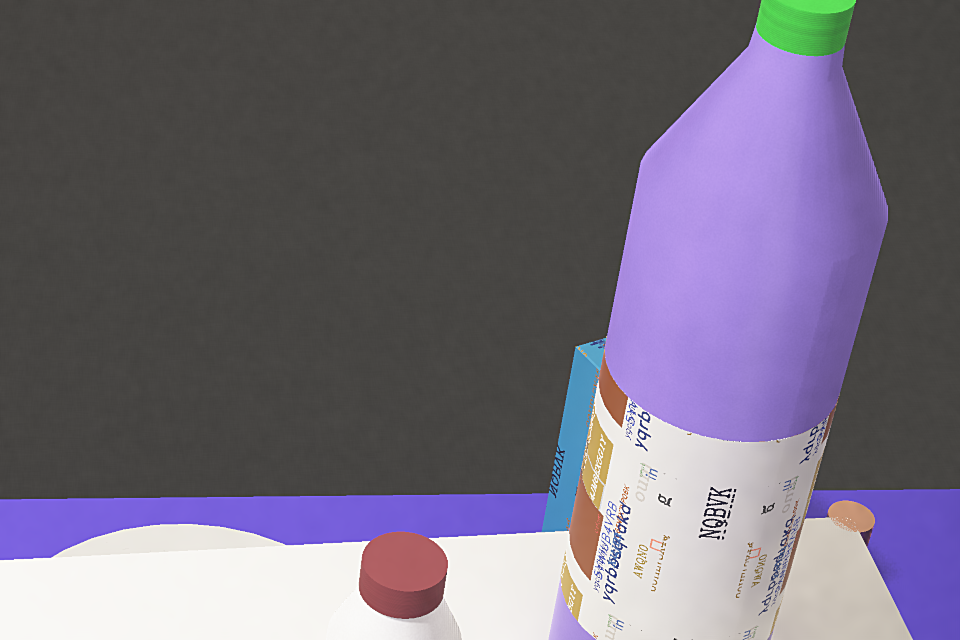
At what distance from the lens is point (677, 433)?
0.770m

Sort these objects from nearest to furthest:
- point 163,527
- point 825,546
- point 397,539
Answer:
point 397,539
point 825,546
point 163,527

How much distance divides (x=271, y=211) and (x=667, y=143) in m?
1.877

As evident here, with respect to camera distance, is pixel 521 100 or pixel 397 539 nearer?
pixel 397 539

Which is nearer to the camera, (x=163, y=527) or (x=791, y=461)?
(x=791, y=461)

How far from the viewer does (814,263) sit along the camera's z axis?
723mm

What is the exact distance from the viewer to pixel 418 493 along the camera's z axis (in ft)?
7.276

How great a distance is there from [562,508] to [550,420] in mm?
1184

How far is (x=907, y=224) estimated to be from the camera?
2.742 metres

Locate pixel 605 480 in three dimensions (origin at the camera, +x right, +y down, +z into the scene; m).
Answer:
(0.047, 0.060, 0.807)

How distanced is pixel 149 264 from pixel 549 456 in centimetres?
53.2

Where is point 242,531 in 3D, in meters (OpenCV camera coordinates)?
(-0.132, 0.117, 1.201)

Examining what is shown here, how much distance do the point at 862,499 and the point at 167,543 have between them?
0.422 m

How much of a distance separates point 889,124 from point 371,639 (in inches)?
90.58

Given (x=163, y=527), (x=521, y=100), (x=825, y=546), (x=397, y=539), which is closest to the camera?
(x=397, y=539)

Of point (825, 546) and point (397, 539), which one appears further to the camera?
point (825, 546)

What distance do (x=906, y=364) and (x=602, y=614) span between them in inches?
67.93

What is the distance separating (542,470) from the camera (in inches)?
89.39

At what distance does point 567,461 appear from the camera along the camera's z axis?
1139 mm

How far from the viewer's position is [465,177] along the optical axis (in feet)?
8.880

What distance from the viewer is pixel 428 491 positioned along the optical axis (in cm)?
222.2

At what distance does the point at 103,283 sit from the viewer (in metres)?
2.440

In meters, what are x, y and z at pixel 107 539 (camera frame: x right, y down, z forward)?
(-0.203, 0.120, 1.184)
